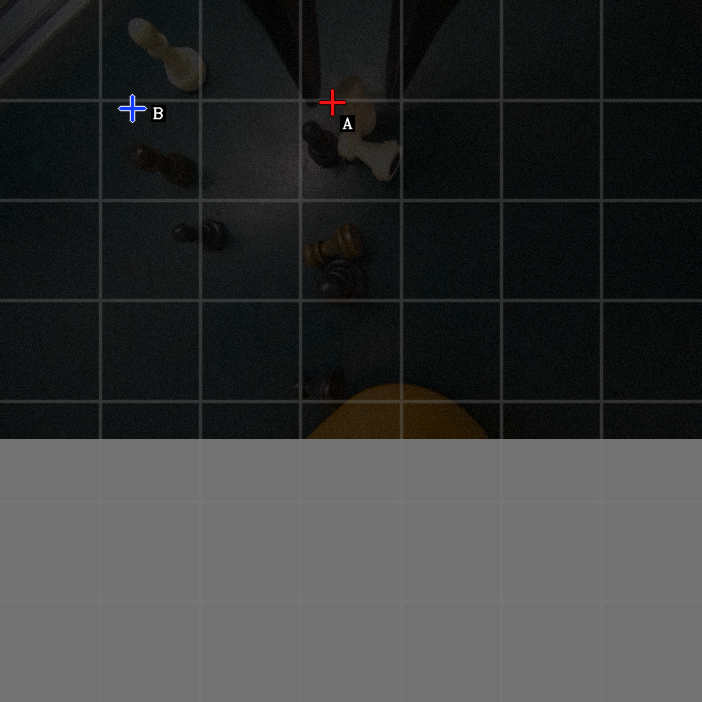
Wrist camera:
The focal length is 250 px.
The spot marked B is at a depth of 14.4 centimetres.
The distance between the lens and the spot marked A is 12.5 centimetres.
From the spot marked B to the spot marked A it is 12.1 centimetres.
